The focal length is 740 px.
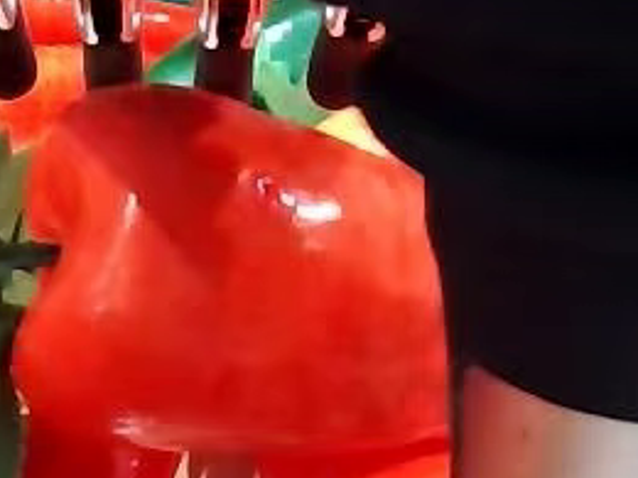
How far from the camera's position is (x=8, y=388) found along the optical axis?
11.3cm

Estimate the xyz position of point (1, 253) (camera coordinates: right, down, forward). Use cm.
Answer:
(-5.6, 0.2, 12.4)

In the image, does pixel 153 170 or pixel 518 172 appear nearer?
pixel 518 172

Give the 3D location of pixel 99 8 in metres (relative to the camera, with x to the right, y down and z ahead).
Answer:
(-0.044, -0.046, 0.144)

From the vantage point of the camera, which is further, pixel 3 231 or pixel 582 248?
pixel 3 231

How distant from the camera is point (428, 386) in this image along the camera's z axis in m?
0.12

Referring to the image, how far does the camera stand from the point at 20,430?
0.369 feet

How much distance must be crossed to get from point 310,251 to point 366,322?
0.046 ft

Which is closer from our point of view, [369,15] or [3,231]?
[369,15]

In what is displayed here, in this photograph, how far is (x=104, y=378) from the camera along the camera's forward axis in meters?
0.10

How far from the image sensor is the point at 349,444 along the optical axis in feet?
0.41

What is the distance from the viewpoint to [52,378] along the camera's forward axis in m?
0.10

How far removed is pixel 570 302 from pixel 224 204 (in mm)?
57

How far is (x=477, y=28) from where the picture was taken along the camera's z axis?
56mm

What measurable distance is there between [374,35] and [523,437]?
0.09m

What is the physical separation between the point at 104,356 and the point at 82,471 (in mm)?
38

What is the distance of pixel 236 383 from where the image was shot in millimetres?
109

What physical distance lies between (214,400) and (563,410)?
5.5 cm

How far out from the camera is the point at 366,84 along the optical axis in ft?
0.23

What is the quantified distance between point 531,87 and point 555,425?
0.03m

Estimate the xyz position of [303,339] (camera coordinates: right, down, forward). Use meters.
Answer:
(-0.003, 0.015, 0.111)
